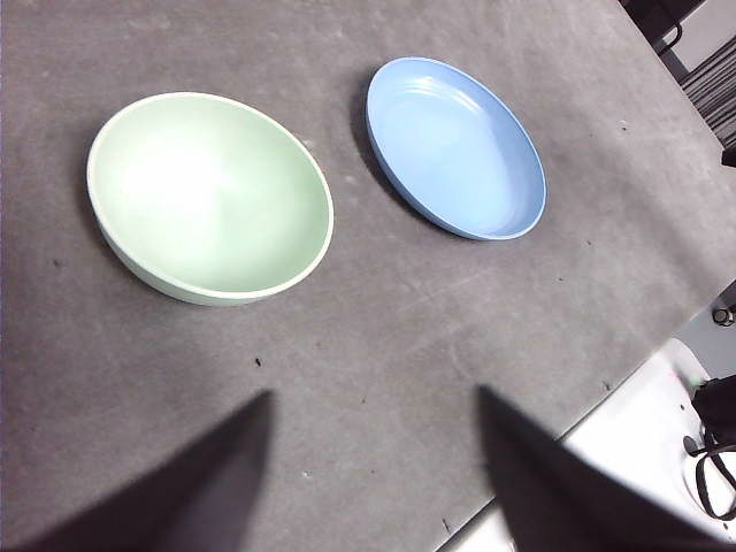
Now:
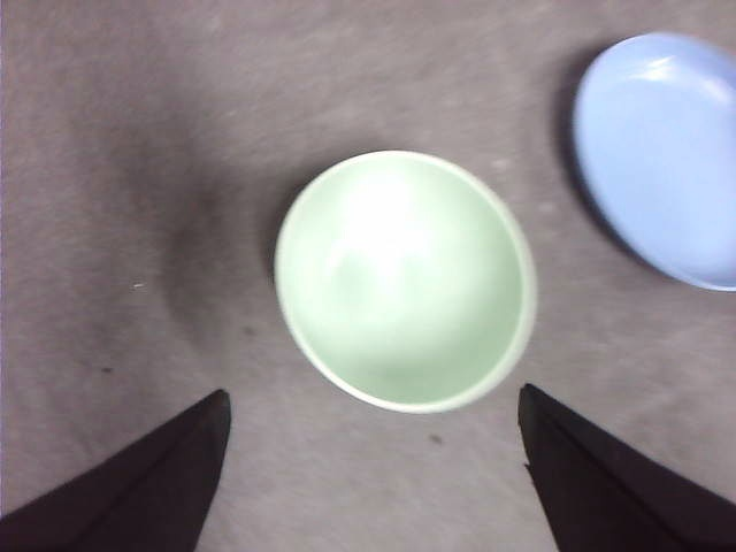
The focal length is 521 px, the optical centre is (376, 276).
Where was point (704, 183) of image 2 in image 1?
[472, 171]
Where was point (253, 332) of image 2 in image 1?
[61, 264]
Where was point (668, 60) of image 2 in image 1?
[436, 80]
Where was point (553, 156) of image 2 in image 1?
[352, 141]
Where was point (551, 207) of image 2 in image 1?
[353, 179]
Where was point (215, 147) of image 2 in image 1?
[26, 100]
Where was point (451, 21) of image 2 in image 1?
[259, 32]
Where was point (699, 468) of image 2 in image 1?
[492, 384]
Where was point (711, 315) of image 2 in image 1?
[488, 267]
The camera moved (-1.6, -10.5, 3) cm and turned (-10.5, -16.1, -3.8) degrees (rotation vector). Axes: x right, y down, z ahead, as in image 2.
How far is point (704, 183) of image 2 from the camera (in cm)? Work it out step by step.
In image 1: (472, 171)
Lens distortion: small
Corrected for the turn = (472, 171) rotated by (10.5, 16.1, 3.8) degrees = (660, 62)
Disparity in y = 62 - 183 = -121 px
Pixels from centre = 62 - 276 = -214 px
Depth = (focal length · move down - pixels from centre · move ahead) / disparity = (521 · (-10.5) - (-214) · 3) / (-121) = (-5470.5 - (-642)) / (-121) = -4828.5 / (-121) = 39.9 cm
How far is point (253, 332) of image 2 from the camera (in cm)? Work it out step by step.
In image 1: (61, 264)
Lens distortion: small
Corrected for the turn = (61, 264) rotated by (10.5, 16.1, 3.8) degrees = (236, 159)
Disparity in y = 159 - 332 = -173 px
Pixels from centre = 159 - 276 = -117 px
Depth = (focal length · move down - pixels from centre · move ahead) / disparity = (521 · (-10.5) - (-117) · 3) / (-173) = (-5470.5 - (-351)) / (-173) = -5119.5 / (-173) = 29.6 cm
